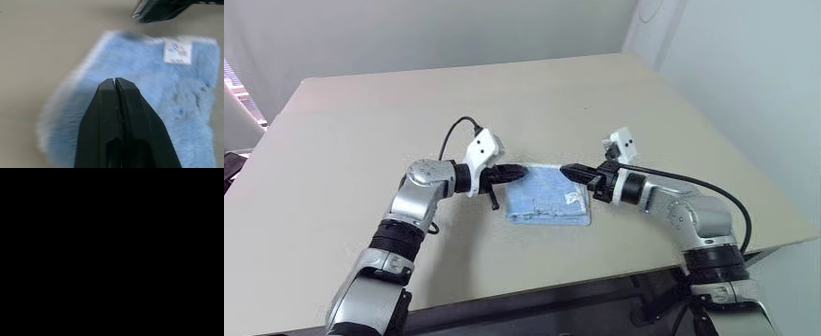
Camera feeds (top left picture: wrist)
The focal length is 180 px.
> open gripper how much for the white label at (x=177, y=51)?
Around 24 millimeters, I'd say.
> From this vantage point, how far off is the white label at (x=177, y=51)?
It's 158 millimeters away.
